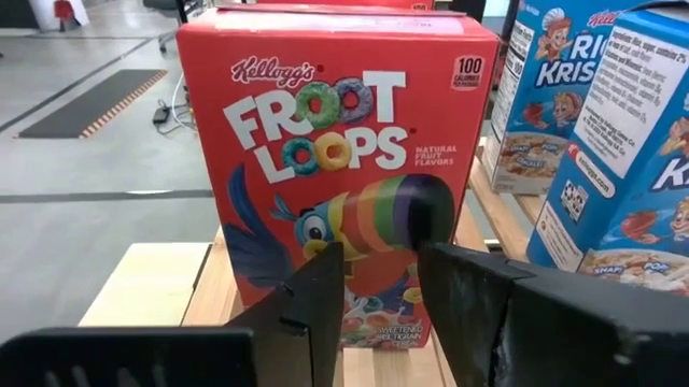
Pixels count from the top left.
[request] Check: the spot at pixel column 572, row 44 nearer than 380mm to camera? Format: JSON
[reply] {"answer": true}
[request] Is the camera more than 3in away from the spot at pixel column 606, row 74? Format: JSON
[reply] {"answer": true}
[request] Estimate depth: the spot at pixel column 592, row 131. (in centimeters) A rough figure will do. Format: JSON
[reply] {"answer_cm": 13}
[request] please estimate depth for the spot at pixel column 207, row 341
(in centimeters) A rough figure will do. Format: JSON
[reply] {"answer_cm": 3}
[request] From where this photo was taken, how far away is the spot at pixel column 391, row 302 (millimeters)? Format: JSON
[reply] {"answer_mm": 126}
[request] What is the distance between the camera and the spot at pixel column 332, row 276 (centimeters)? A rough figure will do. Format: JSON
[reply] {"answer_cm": 8}
